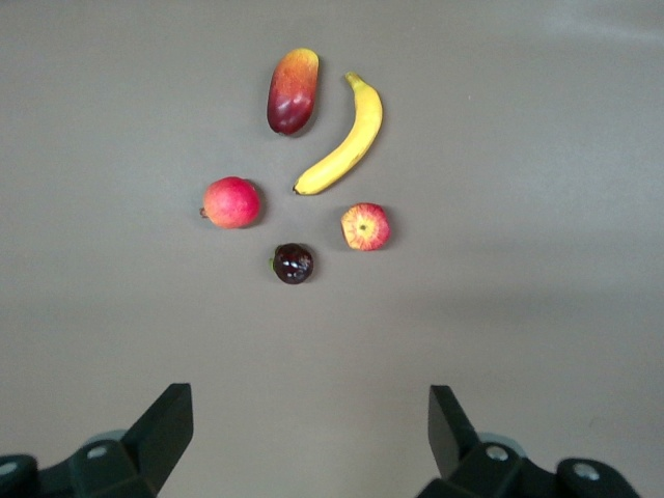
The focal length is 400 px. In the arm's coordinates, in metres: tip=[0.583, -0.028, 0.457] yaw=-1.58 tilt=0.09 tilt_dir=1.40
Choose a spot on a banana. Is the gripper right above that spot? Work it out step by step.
Banana: pixel (337, 163)
Where the gripper would land: (356, 271)
Error right in the image ~ -0.022 m
Error up in the image ~ 0.160 m
Image right, in the arm's axes = (cos(yaw), sin(yaw)) = (cos(-1.58), sin(-1.58)) = (-0.009, -1.000)
Image up, in the arm's axes = (-sin(yaw), cos(yaw)) = (1.000, -0.009)
Move = error right * image right + error up * image up = -0.022 * (-0.009, -1.000) + 0.160 * (1.000, -0.009) = (0.160, 0.021) m
Goal = tip + move = (0.583, -0.028) + (0.160, 0.021) = (0.743, -0.007) m
Length of the move = sqrt(0.160**2 + 0.021**2) = 0.161 m
Lined up (within 0.02 m)? 0.161 >= 0.02, so no
